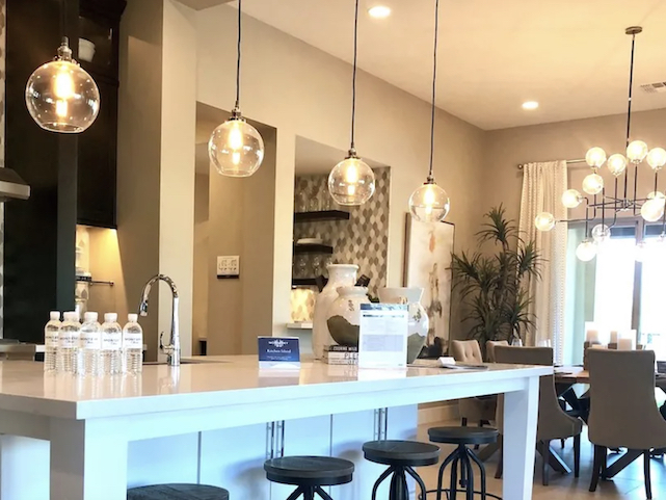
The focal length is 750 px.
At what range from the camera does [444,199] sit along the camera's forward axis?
14.4ft

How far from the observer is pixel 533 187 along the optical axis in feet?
28.9

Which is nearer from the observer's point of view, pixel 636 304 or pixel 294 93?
pixel 294 93

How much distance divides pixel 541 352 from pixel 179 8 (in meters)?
3.44

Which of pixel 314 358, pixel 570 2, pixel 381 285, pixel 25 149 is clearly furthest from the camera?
pixel 381 285

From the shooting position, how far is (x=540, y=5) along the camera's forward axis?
5.44 m

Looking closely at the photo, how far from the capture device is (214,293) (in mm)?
6562

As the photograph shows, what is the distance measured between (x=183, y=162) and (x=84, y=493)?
3.74 meters

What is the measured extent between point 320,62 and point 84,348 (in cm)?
492

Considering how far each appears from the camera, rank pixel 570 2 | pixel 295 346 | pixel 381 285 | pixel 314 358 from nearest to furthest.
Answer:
pixel 295 346
pixel 314 358
pixel 570 2
pixel 381 285

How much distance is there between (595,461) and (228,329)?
3.06 m

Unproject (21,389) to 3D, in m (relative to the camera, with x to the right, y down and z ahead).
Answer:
(-0.70, 0.31, 1.66)

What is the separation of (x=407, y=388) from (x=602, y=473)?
11.0 ft

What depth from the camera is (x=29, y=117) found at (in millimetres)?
4519

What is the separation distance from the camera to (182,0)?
4914 millimetres

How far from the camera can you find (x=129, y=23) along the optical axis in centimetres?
501

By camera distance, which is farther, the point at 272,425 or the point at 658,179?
the point at 658,179

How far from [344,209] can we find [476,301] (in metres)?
1.93

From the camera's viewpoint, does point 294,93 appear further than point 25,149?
Yes

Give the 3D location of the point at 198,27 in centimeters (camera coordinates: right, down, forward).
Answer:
(-96, -160, 535)

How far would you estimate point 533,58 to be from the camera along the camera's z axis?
6.61m

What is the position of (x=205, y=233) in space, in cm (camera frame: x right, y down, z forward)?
(-162, -21, 943)

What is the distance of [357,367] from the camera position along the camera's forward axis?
287 centimetres
